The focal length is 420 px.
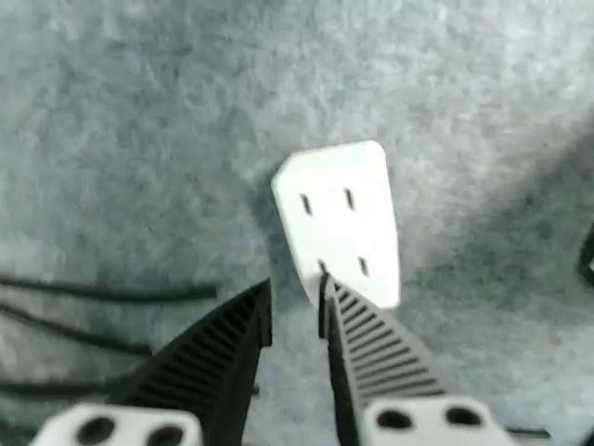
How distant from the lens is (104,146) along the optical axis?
0.123m

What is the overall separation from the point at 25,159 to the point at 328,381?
0.443 ft

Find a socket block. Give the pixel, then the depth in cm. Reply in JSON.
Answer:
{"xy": [339, 218], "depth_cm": 12.8}

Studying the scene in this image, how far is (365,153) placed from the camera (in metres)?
0.121

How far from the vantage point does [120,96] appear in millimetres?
116

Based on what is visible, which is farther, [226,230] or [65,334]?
[65,334]

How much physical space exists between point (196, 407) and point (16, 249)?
0.100 metres

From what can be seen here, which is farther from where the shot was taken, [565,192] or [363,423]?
[565,192]

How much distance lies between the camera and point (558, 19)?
0.107 metres

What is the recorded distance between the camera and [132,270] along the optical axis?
0.146 m

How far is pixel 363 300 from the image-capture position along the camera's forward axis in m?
0.111

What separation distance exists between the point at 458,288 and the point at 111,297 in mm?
124

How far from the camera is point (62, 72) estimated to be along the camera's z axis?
0.113m

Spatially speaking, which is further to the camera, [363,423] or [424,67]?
[424,67]

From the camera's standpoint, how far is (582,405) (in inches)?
7.03

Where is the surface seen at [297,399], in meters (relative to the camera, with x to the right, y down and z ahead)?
(0.001, 0.075, 0.179)

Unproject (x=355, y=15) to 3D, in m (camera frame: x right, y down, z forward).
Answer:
(0.015, -0.052, 0.106)

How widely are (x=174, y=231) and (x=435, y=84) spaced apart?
91 mm
